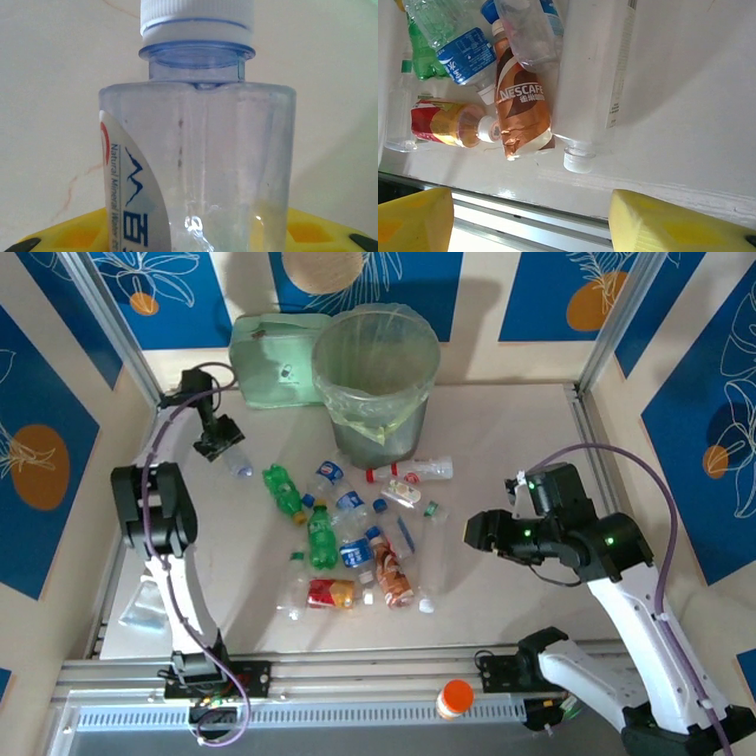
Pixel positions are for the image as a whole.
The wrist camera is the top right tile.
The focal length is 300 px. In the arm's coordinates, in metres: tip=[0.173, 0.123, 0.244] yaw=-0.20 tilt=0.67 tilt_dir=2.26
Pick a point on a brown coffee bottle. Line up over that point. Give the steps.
Brown coffee bottle: at (523, 105)
Spot straight below the gripper: (654, 119)
Error right in the picture ≈ -0.122 m
Error up in the picture ≈ 0.011 m
Picture right, in the arm's axes = (cos(yaw), sin(yaw)) = (cos(-0.20), sin(-0.20)) = (0.980, -0.199)
Picture up, in the arm's axes = (-sin(yaw), cos(yaw)) = (0.199, 0.980)
Move = error right * picture right + error up * picture up = -0.122 * (0.980, -0.199) + 0.011 * (0.199, 0.980) = (-0.117, 0.035) m
Target = tip + move = (0.173, 0.123) + (-0.117, 0.035) = (0.056, 0.158) m
Distance to move = sqrt((-0.117)^2 + 0.035^2) = 0.122 m
Already lined up (within 0.02 m)? 0.122 >= 0.02, so no
